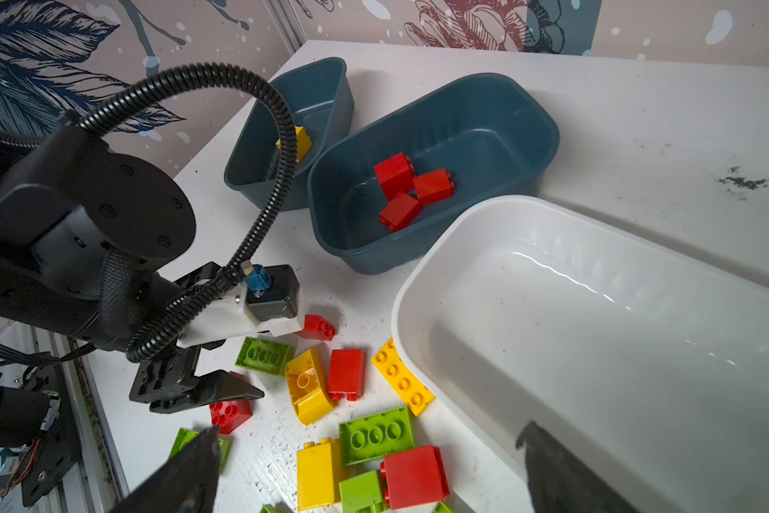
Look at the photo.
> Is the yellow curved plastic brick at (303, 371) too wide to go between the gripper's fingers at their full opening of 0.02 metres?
Yes
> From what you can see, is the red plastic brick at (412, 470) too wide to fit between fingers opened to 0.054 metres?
No
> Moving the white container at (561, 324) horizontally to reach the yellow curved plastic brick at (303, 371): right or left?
Left
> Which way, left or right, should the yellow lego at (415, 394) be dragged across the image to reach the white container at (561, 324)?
Right
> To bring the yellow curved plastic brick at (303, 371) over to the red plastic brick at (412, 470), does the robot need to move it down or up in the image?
Down
